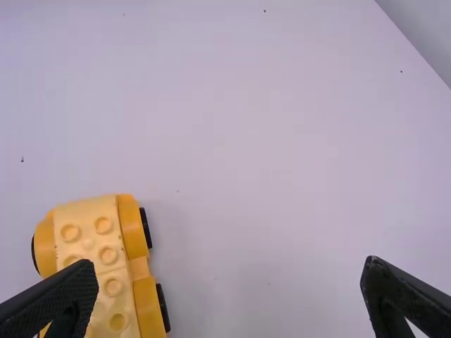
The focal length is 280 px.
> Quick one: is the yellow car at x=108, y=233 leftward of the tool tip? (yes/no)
Yes.
